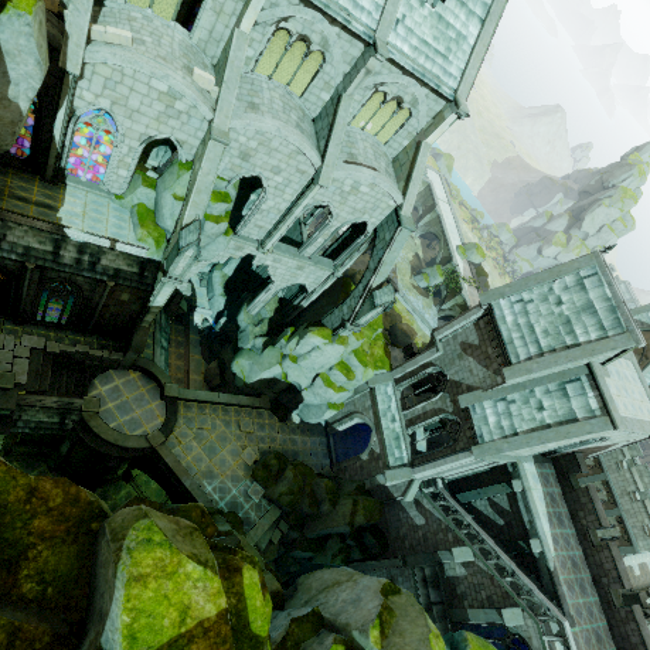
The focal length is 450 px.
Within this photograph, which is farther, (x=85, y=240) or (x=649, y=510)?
(x=649, y=510)

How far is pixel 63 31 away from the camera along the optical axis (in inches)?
681

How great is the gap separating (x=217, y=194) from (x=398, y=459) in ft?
64.9

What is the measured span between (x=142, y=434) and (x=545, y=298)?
24.9 m

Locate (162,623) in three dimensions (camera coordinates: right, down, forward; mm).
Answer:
(-3206, 5870, 8265)

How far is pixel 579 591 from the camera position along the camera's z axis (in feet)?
81.3

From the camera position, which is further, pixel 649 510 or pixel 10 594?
pixel 649 510

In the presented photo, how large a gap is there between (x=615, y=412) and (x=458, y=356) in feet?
28.2

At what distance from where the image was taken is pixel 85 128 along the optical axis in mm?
33832

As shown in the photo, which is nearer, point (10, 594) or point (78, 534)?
point (10, 594)

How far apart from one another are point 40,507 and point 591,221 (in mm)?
92711

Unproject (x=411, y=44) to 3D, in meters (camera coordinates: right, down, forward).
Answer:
(4.10, -13.50, 23.53)

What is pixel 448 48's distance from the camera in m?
24.7

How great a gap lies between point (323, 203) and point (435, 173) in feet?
171

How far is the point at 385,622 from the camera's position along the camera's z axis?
601 inches

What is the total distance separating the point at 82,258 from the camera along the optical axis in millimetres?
22020

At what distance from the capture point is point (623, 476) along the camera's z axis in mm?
41671

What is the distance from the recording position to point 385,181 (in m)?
25.7

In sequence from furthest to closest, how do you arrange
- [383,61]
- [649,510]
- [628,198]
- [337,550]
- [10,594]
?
[628,198] > [649,510] > [337,550] > [383,61] > [10,594]

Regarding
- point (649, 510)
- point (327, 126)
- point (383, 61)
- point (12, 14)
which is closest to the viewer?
point (12, 14)

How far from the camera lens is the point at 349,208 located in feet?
89.0

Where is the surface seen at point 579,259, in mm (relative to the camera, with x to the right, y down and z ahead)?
(13551, -3369, 25463)

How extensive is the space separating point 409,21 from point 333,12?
431cm
